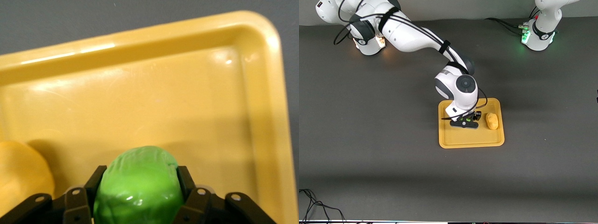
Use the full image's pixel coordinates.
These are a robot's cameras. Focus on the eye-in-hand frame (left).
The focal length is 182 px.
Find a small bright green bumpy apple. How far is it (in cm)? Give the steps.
Location: (138, 186)
Edge pixels: (99, 184), (179, 184)
Size in pixels = 179 - 99 = 80 px
True size ≈ 5.6 cm
Depth = focal length · true size / size in pixels = 182 · 5.6 / 80 = 12.7 cm
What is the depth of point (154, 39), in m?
0.17
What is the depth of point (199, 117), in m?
0.20
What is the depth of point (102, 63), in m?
0.20
